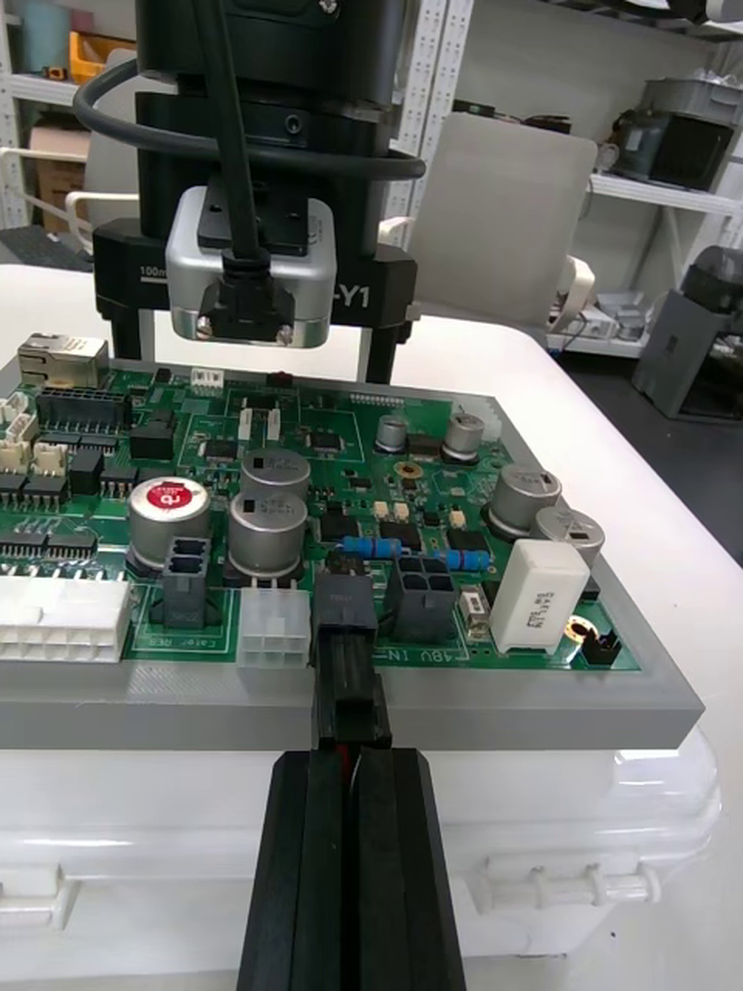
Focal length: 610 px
| the white block at [534, 592] / the black socket at [344, 598] distance (cm) | 4 |
| camera depth of the black socket (cm) | 12 |
